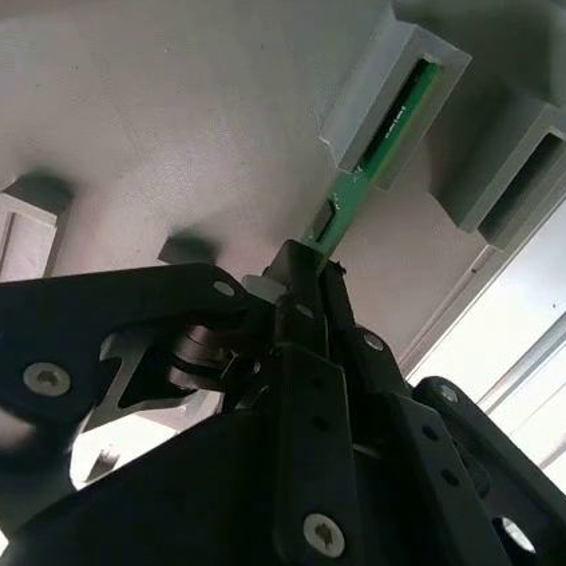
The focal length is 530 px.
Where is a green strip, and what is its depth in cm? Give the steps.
Position in the image: (349, 189)
Edge pixels: (314, 248), (429, 63)
Size in pixels = √((429 - 314)² + (248 - 63)²) = 218 px
True size ≈ 5.7 cm
Depth = focal length × true size / size in pixels = 530 × 5.7 / 218 = 13.9 cm
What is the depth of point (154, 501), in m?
0.068
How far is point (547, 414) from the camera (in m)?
0.206
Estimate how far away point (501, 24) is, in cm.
13.3
